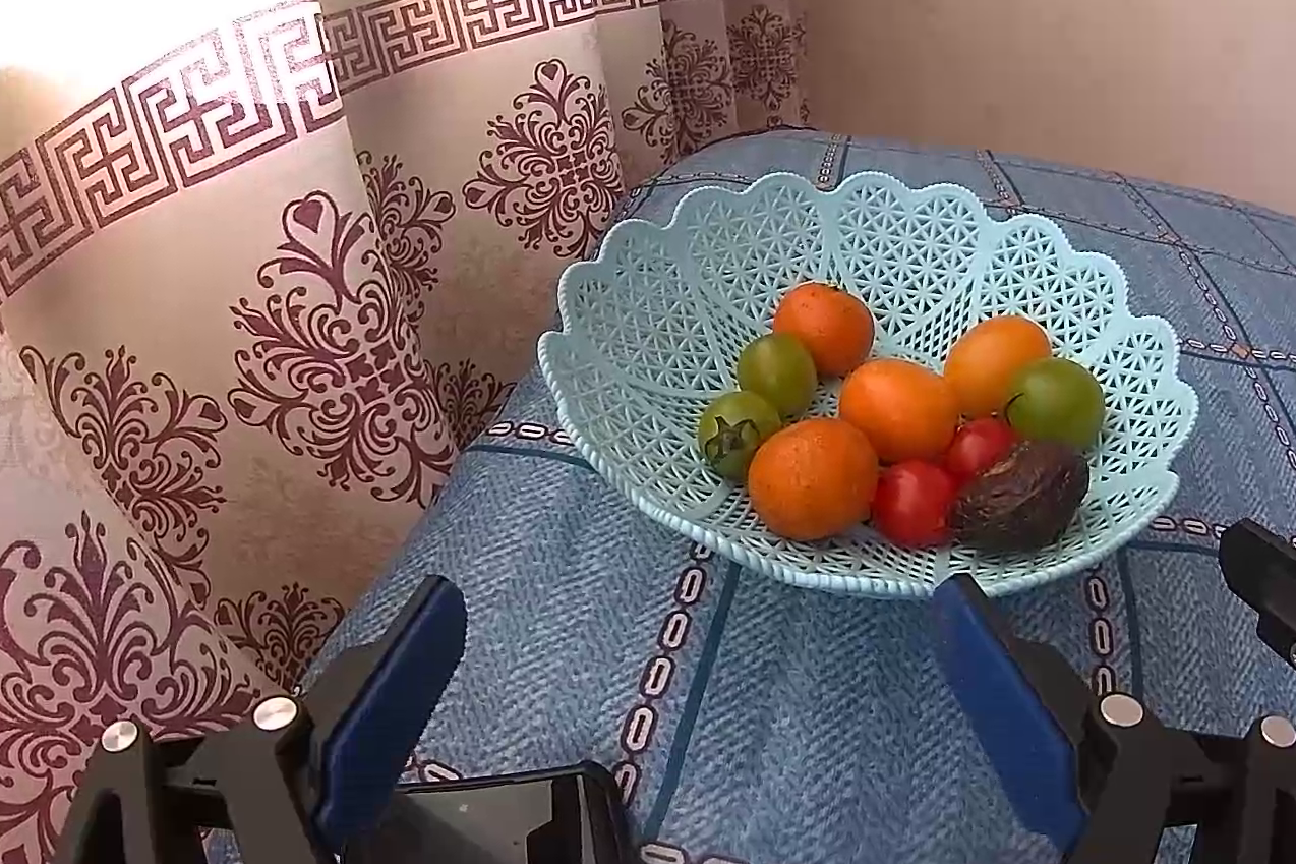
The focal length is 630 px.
Which of the green tomato at pixel (x=1053, y=400) or the orange at pixel (x=815, y=473) would come nearer the other if slid rightward in the camera's view?
The orange

To stop the orange at pixel (x=815, y=473) from being pushed sideways into the green tomato at pixel (x=1053, y=400), which side of the orange at pixel (x=815, y=473) should a stopper go on, left or right, as the camera sees it?
Right

